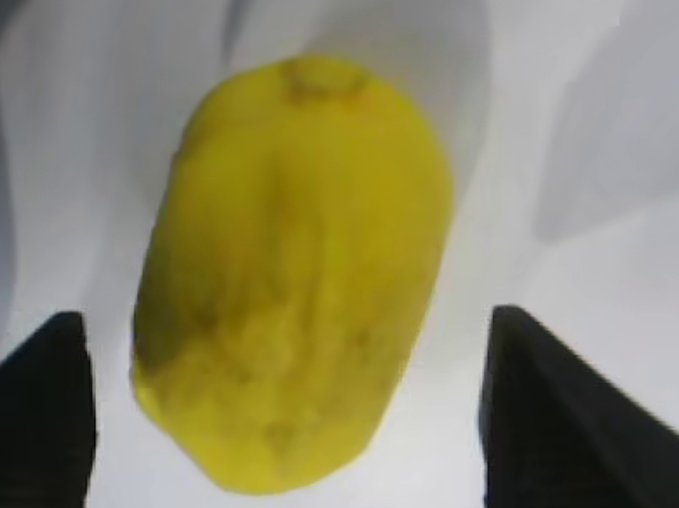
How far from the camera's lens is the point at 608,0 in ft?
0.465

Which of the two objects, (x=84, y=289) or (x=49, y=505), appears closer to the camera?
(x=49, y=505)

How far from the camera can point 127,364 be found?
0.649 feet

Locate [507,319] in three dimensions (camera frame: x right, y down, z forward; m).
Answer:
(0.022, 0.008, 0.115)

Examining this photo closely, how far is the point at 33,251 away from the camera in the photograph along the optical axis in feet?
0.637

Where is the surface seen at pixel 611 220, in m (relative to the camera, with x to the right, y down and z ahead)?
(0.048, -0.006, 0.155)

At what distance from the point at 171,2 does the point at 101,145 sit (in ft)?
0.116

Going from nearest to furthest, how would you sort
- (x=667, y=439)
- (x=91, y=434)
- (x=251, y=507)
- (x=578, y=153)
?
1. (x=667, y=439)
2. (x=91, y=434)
3. (x=578, y=153)
4. (x=251, y=507)

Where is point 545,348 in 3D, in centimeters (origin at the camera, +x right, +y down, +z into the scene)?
(2.5, 1.1, 10.6)

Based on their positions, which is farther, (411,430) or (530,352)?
(411,430)

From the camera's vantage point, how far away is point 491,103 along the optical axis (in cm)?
15.3

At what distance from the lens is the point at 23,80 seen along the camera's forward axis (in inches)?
7.01

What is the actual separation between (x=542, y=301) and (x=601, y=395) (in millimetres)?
70

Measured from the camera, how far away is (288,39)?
0.158 m

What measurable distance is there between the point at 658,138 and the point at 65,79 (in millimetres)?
116

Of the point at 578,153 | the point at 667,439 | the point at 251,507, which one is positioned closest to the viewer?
the point at 667,439

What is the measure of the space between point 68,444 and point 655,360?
0.107 meters

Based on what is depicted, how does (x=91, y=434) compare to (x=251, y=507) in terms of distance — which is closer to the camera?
(x=91, y=434)

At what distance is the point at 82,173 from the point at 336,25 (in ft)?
0.219

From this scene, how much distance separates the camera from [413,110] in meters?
0.150

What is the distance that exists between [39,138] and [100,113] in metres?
0.017

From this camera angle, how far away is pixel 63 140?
7.12 inches

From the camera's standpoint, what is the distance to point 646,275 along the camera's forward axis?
0.157 meters
